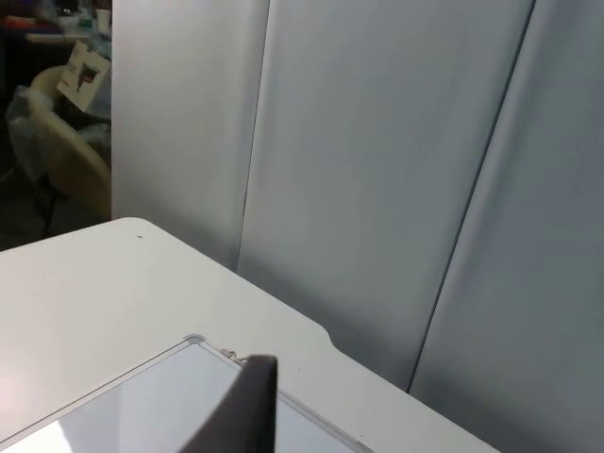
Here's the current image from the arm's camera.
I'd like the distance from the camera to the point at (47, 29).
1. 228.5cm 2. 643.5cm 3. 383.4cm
1
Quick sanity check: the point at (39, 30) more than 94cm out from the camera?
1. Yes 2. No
1
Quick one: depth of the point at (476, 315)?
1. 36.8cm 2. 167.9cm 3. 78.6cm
3
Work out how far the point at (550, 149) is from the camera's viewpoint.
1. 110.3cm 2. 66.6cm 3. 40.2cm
2
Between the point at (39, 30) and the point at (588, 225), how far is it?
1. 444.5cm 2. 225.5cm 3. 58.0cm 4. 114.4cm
2
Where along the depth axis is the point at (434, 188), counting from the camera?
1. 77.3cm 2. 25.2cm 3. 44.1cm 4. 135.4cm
1
